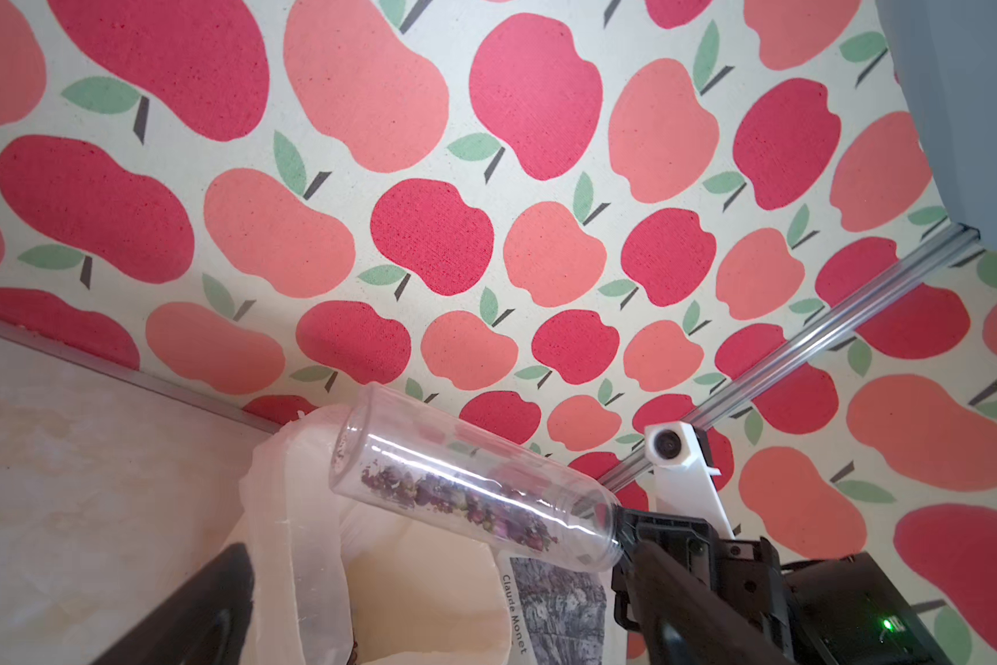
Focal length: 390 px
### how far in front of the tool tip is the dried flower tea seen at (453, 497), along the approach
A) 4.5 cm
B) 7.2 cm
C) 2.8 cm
B

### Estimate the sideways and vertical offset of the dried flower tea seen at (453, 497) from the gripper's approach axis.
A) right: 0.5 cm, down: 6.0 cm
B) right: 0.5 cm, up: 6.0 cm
A

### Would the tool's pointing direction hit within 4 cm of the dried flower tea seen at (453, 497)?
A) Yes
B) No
B

